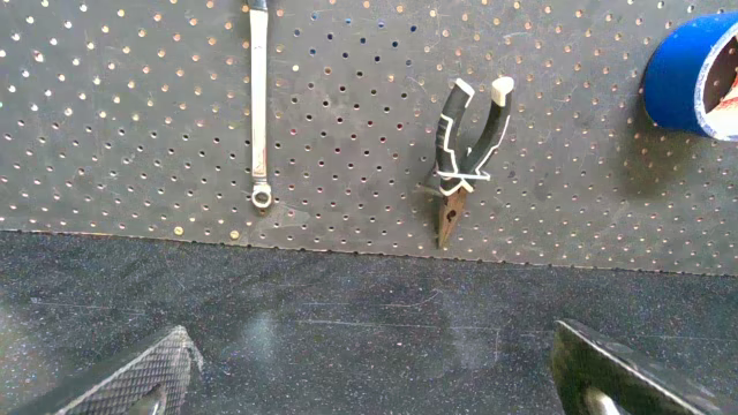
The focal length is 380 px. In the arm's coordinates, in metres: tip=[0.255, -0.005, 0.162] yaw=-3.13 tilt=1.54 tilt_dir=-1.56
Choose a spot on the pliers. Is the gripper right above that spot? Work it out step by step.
Pliers: pixel (457, 166)
Going straight down, the gripper lands: below the image
Offset right in the image ≈ 0.070 m
Offset up in the image ≈ 0.228 m
Image right, in the arm's axes = (cos(yaw), sin(yaw)) = (cos(-3.13), sin(-3.13)) = (-1.000, -0.012)
Image up, in the arm's axes = (-sin(yaw), cos(yaw)) = (0.012, -1.000)
Move = offset right × image right + offset up × image up = 0.070 × (-1.000, -0.012) + 0.228 × (0.012, -1.000) = (-0.067, -0.229) m
New position = tip + move = (0.255, -0.005) + (-0.067, -0.229) = (0.188, -0.234) m
Length of the move = √((-0.067)² + (-0.229)²) = 0.239 m
Lined up (within 0.02 m)? 0.239 ≥ 0.02, so no
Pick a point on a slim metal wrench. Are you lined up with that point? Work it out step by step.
Slim metal wrench: pixel (260, 17)
Going straight down, the gripper lands: below the image
Offset right in the image ≈ -0.099 m
Offset up in the image ≈ 0.235 m
Image right, in the arm's axes = (cos(yaw), sin(yaw)) = (cos(-3.13), sin(-3.13)) = (-1.000, -0.012)
Image up, in the arm's axes = (-sin(yaw), cos(yaw)) = (0.012, -1.000)
Move = offset right × image right + offset up × image up = -0.099 × (-1.000, -0.012) + 0.235 × (0.012, -1.000) = (0.102, -0.234) m
New position = tip + move = (0.255, -0.005) + (0.102, -0.234) = (0.357, -0.239) m
Length of the move = √(0.102² + (-0.234)²) = 0.255 m
Lined up (within 0.02 m)? 0.255 ≥ 0.02, so no
